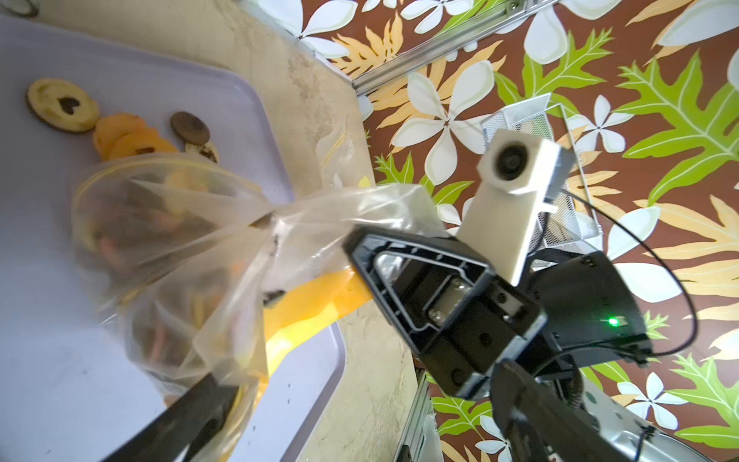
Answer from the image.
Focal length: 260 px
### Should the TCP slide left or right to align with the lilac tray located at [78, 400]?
left

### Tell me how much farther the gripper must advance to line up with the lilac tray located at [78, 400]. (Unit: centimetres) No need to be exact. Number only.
3

